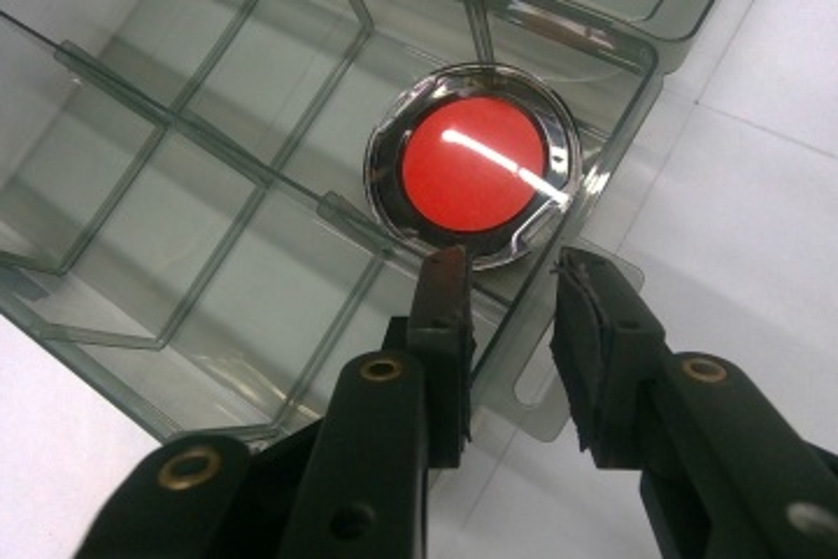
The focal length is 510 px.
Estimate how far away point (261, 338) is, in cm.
15.3
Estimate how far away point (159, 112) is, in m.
0.18
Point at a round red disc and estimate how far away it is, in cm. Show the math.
Location: (476, 143)
Opposite edges: (403, 165), (543, 165)
Apparent size = 543 - 403 = 140 px
Actual size ≈ 3.7 cm
Depth = focal length * actual size / apparent size = 510 * 3.7 / 140 = 13.5 cm
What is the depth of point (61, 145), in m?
0.18
